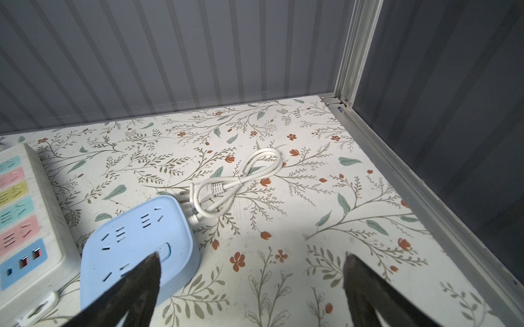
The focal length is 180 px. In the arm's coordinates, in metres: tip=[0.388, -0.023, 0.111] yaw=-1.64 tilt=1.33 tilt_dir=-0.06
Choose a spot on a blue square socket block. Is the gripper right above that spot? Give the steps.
Blue square socket block: pixel (150, 228)
Going straight down, the gripper lands at: (256, 314)
Gap right in the picture: about -0.109 m
Gap up in the picture: about 0.064 m
Picture right, in the arm's axes = (cos(yaw), sin(yaw)) = (cos(-1.64), sin(-1.64)) = (-0.069, -0.998)
Picture up, in the arm's axes = (-sin(yaw), cos(yaw)) = (0.998, -0.069)
Move = gap right * picture right + gap up * picture up = -0.109 * (-0.069, -0.998) + 0.064 * (0.998, -0.069) = (0.071, 0.104) m
Goal = tip + move = (0.388, -0.023) + (0.071, 0.104) = (0.459, 0.081) m
Length of the move = sqrt(0.071^2 + 0.104^2) = 0.126 m
Lined up (within 0.02 m)? 0.126 >= 0.02, so no
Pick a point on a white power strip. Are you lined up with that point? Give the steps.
White power strip: pixel (39, 252)
Going straight down, the gripper lands at: (256, 314)
Gap right in the picture: about -0.219 m
Gap up in the picture: about 0.046 m
Picture right, in the arm's axes = (cos(yaw), sin(yaw)) = (cos(-1.64), sin(-1.64)) = (-0.069, -0.998)
Picture up, in the arm's axes = (-sin(yaw), cos(yaw)) = (0.998, -0.069)
Move = gap right * picture right + gap up * picture up = -0.219 * (-0.069, -0.998) + 0.046 * (0.998, -0.069) = (0.061, 0.215) m
Goal = tip + move = (0.388, -0.023) + (0.061, 0.215) = (0.449, 0.192) m
Length of the move = sqrt(0.061^2 + 0.215^2) = 0.223 m
Lined up (within 0.02 m)? 0.223 >= 0.02, so no
